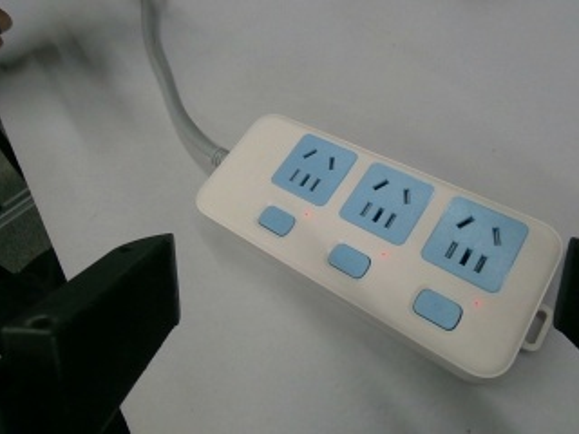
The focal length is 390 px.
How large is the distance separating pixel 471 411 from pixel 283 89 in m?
0.219

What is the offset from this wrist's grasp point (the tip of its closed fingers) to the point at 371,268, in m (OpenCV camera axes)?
(0.017, 0.016, 0.056)

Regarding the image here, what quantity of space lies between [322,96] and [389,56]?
0.053 m

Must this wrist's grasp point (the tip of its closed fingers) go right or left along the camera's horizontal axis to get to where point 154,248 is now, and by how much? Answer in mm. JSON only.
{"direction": "left", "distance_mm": 48}

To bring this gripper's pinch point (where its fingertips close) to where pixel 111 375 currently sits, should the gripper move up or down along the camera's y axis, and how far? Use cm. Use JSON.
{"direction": "down", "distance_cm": 2.1}

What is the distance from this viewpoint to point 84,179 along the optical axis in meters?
0.287

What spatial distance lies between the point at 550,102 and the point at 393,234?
0.128m

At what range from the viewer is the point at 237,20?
32.3 centimetres

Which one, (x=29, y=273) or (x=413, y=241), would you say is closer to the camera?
(x=413, y=241)

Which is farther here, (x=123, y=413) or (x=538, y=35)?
(x=538, y=35)

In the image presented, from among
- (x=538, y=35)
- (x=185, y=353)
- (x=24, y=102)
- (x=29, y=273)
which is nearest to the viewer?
(x=185, y=353)

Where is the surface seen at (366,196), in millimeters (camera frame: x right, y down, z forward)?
(36, -10, 182)

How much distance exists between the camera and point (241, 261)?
0.725 ft

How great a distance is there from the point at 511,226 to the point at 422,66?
0.135 m

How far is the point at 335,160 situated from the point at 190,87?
15.7 cm

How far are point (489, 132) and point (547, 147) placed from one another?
30mm

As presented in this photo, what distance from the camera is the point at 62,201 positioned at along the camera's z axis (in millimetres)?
284

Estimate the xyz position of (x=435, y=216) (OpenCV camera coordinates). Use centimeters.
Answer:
(6.4, 0.0, 16.8)

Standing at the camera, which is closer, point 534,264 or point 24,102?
point 534,264

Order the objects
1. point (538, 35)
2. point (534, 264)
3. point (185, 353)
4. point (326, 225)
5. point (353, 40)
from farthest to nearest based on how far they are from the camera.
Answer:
point (353, 40) → point (538, 35) → point (185, 353) → point (326, 225) → point (534, 264)

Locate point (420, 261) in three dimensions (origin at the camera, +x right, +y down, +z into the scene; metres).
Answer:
(0.055, 0.019, 0.161)

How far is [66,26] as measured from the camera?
1.301ft

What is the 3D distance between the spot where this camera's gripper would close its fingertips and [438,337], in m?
0.066

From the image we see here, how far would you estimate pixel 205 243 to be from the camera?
0.766 feet

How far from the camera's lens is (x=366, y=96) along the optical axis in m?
0.247

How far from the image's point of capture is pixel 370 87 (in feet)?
0.819

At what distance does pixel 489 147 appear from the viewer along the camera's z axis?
0.206 metres
